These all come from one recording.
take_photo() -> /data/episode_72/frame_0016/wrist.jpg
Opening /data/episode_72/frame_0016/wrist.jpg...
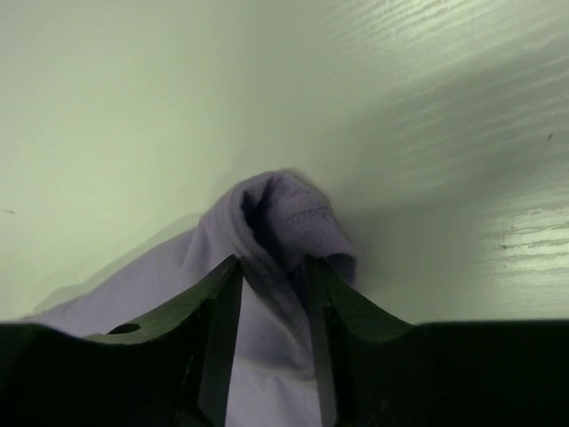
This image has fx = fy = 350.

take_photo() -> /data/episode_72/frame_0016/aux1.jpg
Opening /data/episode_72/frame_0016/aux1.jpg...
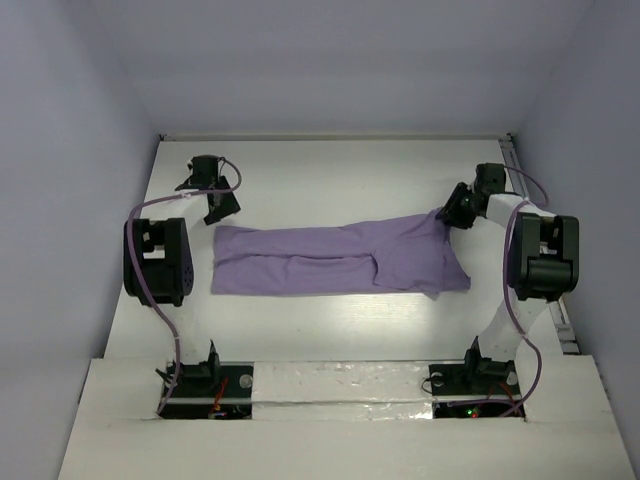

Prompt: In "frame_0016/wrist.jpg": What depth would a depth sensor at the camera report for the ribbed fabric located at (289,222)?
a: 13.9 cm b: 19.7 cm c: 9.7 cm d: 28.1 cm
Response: a

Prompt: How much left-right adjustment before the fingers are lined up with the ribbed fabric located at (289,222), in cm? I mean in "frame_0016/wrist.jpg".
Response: right 0.7 cm

